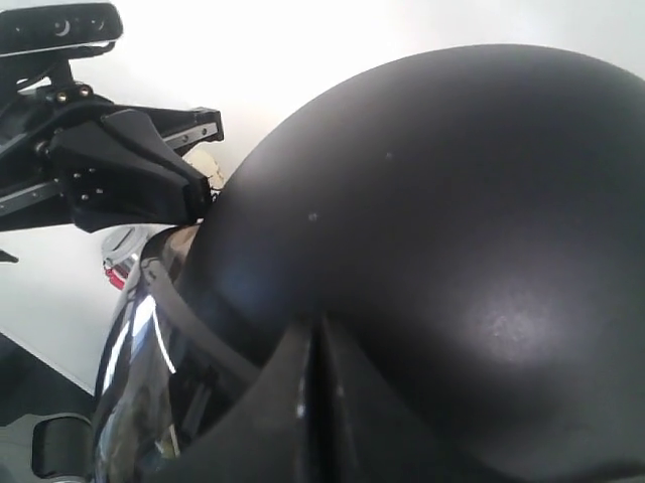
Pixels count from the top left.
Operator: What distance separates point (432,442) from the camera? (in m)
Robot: 0.069
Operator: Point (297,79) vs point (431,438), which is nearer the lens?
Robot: point (431,438)
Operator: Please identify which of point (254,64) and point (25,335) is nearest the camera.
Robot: point (254,64)
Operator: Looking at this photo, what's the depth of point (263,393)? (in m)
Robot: 0.083
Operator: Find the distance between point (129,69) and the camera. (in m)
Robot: 0.813
